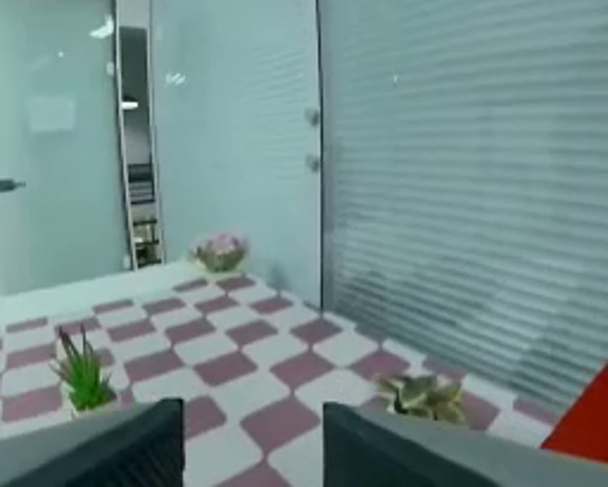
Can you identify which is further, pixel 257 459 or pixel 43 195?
pixel 43 195

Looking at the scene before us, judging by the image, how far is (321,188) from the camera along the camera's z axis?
29.52 inches

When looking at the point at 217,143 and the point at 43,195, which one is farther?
the point at 43,195

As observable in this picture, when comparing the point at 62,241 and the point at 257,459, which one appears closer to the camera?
the point at 257,459

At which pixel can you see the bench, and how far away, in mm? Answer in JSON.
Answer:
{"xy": [200, 321], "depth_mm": 605}

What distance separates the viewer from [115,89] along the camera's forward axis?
2054mm

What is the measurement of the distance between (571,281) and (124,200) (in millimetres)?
2417

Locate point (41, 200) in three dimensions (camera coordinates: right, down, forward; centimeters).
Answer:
(-164.2, -26.4, 187.3)

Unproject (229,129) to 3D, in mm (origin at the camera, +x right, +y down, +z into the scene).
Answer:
(-215, -336, 999)

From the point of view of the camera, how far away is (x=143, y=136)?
231.9cm

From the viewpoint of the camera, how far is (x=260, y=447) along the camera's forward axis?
1.117 ft

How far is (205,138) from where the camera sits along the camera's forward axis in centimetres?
111.8

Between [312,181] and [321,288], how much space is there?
23.5 centimetres

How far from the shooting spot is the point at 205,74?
3.463 ft

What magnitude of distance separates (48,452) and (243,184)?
96.3cm

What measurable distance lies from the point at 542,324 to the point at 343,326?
0.303 meters

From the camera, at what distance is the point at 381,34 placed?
579 mm

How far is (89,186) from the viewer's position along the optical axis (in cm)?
206.0
